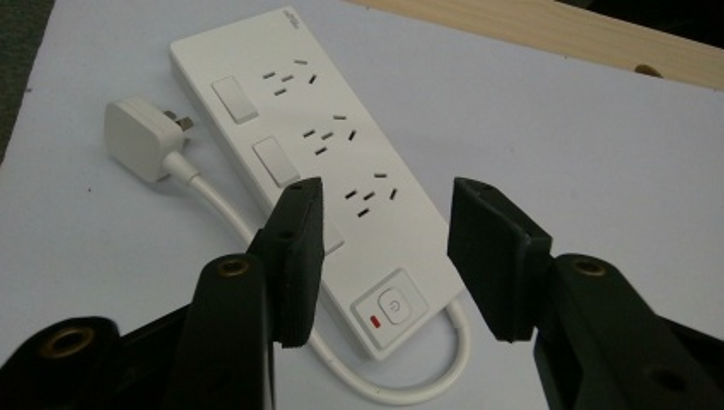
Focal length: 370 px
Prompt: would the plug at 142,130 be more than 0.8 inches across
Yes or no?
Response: yes

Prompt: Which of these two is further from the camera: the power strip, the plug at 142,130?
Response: power strip

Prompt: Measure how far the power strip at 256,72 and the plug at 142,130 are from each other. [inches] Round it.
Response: 3

